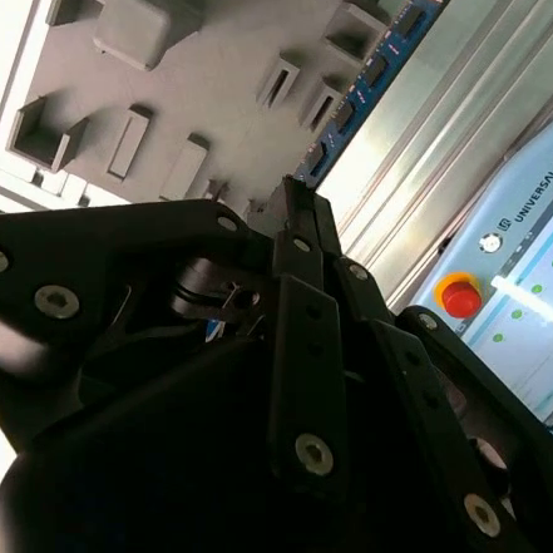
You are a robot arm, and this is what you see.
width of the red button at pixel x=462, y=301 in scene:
29 millimeters
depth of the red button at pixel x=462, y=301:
391 millimeters
